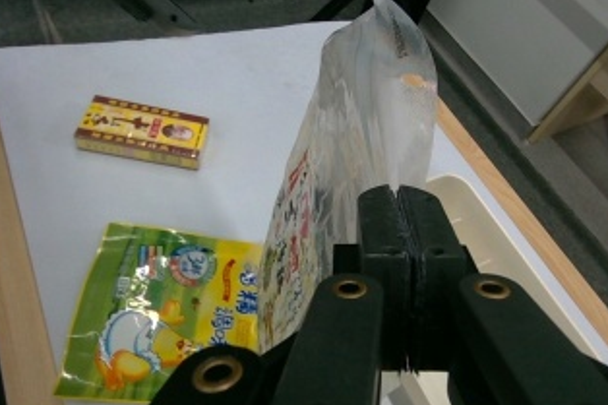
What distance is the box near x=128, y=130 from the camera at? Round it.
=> 43 centimetres.
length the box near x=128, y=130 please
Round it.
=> 12 centimetres.
